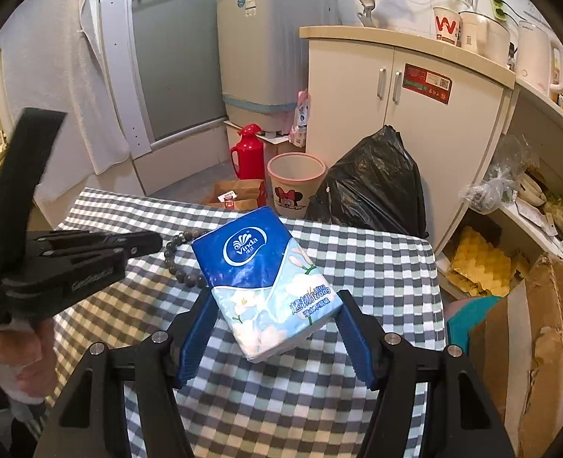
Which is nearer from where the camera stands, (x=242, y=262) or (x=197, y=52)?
(x=242, y=262)

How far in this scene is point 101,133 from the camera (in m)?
0.755

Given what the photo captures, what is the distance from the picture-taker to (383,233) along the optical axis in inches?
9.63

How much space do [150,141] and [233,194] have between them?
0.708m

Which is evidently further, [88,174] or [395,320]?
[88,174]

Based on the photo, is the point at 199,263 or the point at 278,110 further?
the point at 278,110

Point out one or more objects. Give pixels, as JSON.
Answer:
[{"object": "torn cardboard box", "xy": [536, 336]}, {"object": "bead bracelet", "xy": [180, 262]}]

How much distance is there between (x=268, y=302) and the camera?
10.0 cm

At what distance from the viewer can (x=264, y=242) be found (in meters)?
0.119

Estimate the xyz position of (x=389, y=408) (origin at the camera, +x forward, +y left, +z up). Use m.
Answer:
(0.043, -0.030, -0.049)

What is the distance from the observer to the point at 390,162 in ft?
1.876

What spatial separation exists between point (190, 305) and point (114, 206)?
8.89 inches

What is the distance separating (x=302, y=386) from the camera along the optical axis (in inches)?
5.56

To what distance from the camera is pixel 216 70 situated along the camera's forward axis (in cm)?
100.5

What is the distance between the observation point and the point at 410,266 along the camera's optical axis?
0.208m

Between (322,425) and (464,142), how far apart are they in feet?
2.233

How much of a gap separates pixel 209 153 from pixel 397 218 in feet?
3.707

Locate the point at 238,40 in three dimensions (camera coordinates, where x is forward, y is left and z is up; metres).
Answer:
(0.759, 0.186, 0.846)
